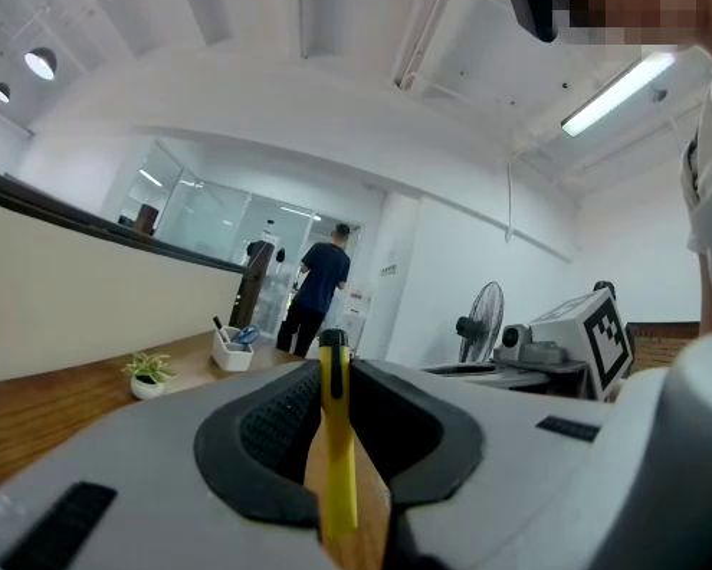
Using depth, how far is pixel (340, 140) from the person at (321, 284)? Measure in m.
1.42

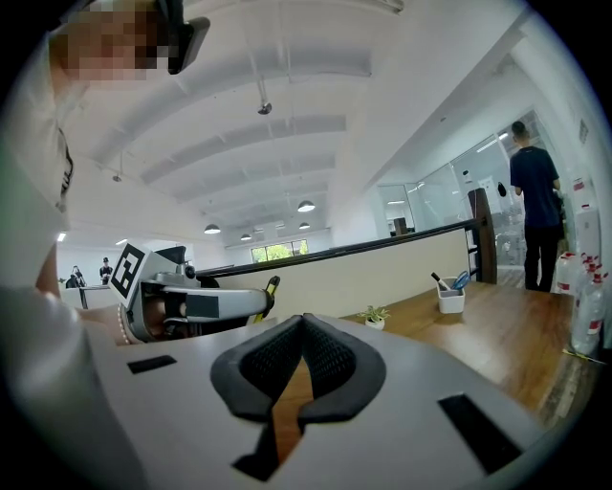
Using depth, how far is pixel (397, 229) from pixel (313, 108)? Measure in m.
2.81

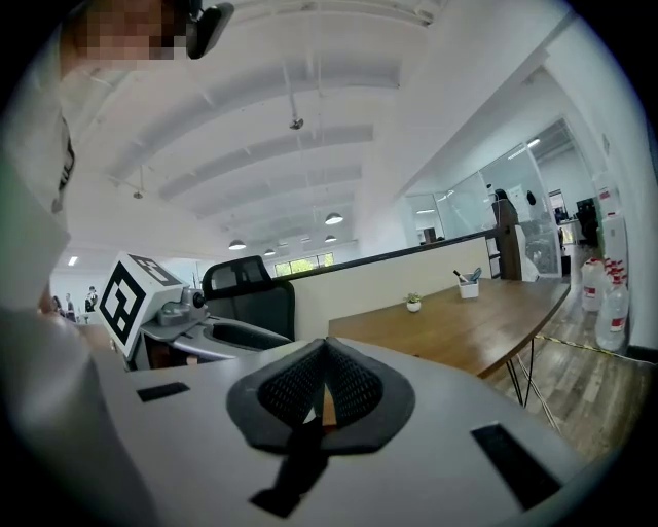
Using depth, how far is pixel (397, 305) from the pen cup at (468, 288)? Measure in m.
0.37

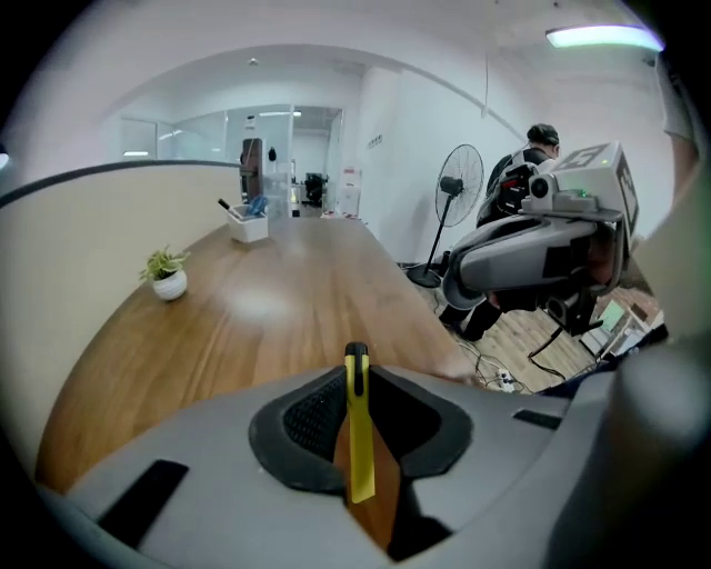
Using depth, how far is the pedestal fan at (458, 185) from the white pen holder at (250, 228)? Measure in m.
1.65

